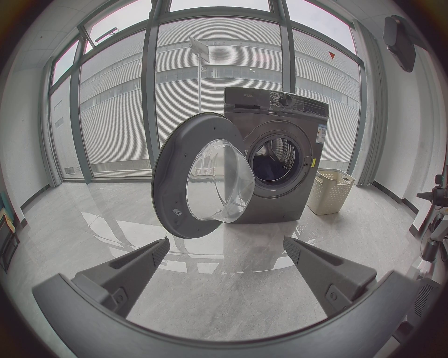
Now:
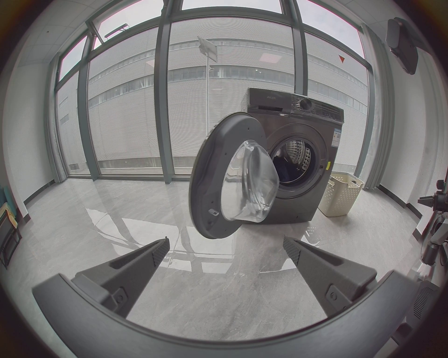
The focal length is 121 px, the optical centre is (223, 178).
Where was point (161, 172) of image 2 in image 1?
[151, 174]
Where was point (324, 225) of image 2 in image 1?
[313, 223]
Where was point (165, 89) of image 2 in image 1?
[153, 91]
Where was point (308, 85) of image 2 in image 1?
[296, 82]
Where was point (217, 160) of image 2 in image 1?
[177, 161]
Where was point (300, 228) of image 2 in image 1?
[288, 227]
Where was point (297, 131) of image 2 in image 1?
[278, 128]
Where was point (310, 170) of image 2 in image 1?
[295, 168]
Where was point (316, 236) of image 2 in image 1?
[306, 235]
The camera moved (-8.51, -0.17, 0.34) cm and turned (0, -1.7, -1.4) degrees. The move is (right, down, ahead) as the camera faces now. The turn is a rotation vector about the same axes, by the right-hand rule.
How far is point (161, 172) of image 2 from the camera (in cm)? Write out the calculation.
In image 1: (151, 174)
Lens distortion: too large to triangulate
Depth ≈ 149.4 cm
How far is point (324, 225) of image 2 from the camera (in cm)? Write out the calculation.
In image 1: (313, 223)
Lens distortion: too large to triangulate
Depth ≈ 75.6 cm
